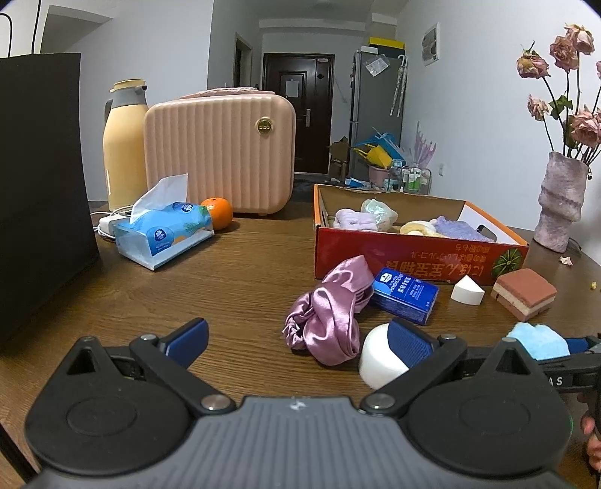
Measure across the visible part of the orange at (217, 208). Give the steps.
True size ~ 5.7 cm
Endpoints: (212, 197), (227, 226)
Size in the image = sqrt((227 - 212)**2 + (226 - 197)**2) = 33 px
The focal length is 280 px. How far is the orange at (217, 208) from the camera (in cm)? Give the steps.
Distance = focal length * true size / size in the image = 280 * 5.7 / 33 = 48.4 cm
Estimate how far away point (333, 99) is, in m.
4.169
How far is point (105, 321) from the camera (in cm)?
25.0
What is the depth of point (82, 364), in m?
0.070
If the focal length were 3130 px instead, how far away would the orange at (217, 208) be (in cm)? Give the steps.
Distance = focal length * true size / size in the image = 3130 * 5.7 / 33 = 540.6 cm
